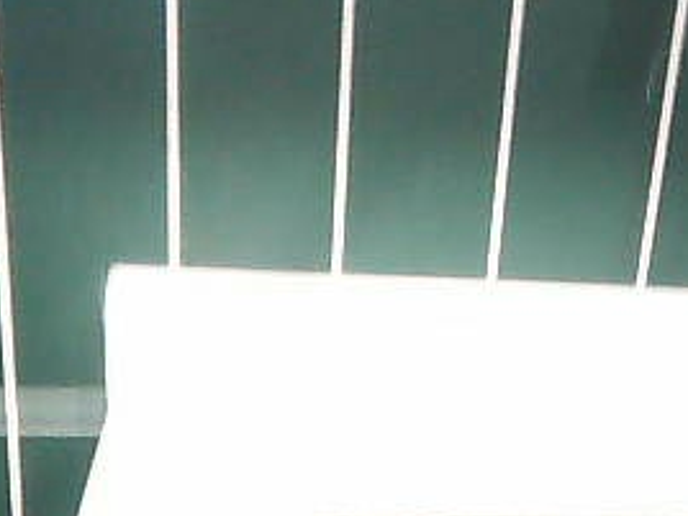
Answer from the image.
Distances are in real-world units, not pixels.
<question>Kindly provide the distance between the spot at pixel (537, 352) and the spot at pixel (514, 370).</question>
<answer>approximately 15 mm</answer>
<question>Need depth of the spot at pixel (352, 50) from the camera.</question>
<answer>approximately 547 mm</answer>
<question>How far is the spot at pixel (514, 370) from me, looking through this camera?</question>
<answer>approximately 576 mm</answer>
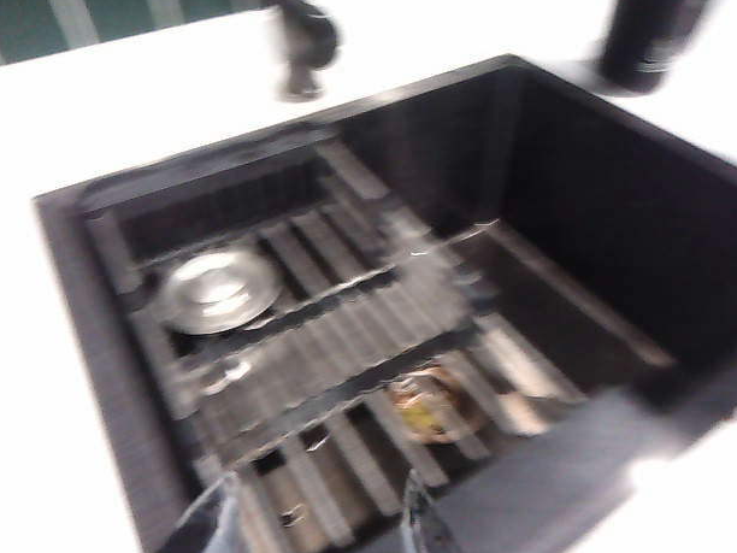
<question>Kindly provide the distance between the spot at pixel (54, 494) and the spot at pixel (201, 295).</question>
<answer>approximately 180 mm</answer>
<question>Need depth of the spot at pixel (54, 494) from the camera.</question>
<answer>approximately 257 mm</answer>
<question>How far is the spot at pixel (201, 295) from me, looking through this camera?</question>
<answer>approximately 414 mm</answer>
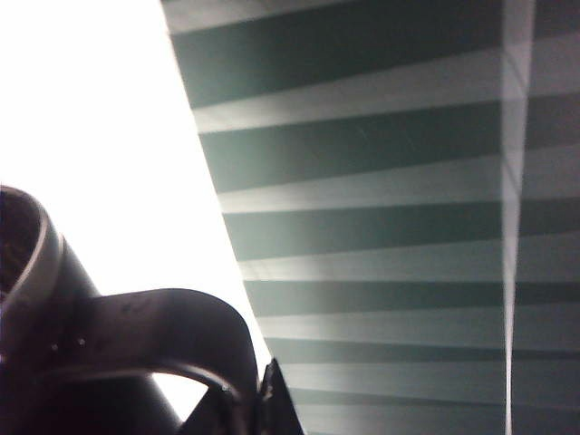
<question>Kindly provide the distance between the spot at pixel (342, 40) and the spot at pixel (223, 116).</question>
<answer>approximately 104 mm</answer>
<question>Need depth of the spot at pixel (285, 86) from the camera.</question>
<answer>approximately 296 mm</answer>
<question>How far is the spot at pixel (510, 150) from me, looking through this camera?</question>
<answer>approximately 281 mm</answer>
